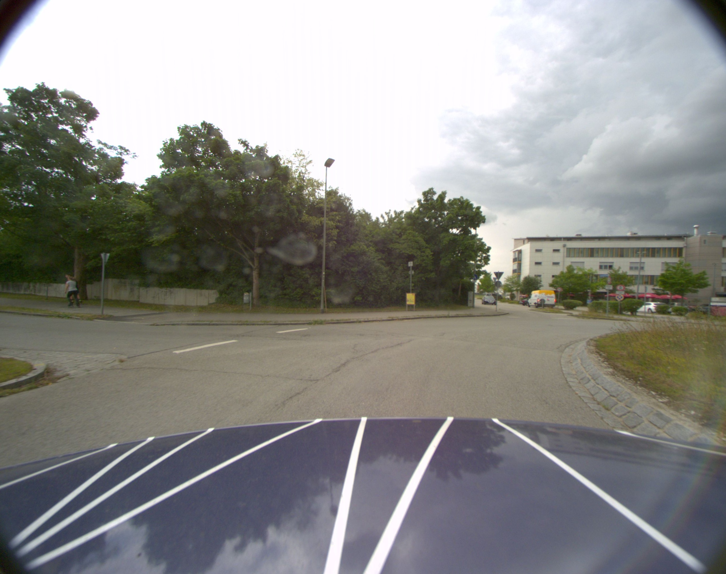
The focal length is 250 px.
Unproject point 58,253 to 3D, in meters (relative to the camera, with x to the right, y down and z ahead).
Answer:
(-24.61, -2.93, 20.51)

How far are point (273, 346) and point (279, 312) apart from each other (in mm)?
7572

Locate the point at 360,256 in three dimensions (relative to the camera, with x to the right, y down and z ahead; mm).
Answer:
(-293, -2251, 17157)

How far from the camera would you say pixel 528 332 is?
10.4m

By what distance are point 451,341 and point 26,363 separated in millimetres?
10138

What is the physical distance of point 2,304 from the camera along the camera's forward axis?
50.1 ft

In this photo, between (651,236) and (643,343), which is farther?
(651,236)

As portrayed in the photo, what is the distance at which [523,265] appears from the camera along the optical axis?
5979cm

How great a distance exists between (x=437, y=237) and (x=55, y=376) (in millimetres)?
19605

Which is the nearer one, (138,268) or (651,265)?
(138,268)

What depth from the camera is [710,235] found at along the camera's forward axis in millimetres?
48012

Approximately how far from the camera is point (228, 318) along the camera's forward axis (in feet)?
39.9

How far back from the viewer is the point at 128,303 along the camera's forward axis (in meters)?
18.0

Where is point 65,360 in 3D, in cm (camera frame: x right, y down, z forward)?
(-650, 152, 555)

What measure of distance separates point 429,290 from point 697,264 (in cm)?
6420

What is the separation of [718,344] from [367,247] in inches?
643

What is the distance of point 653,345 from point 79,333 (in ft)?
54.1

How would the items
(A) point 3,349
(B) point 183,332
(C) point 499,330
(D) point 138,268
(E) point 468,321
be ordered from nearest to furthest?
(A) point 3,349, (B) point 183,332, (C) point 499,330, (E) point 468,321, (D) point 138,268

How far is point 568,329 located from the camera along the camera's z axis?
38.6 ft

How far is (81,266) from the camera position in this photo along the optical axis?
58.6 feet

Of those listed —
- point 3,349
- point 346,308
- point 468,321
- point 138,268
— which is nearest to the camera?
point 3,349

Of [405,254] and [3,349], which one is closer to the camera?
[3,349]

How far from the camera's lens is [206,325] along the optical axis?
10141 millimetres
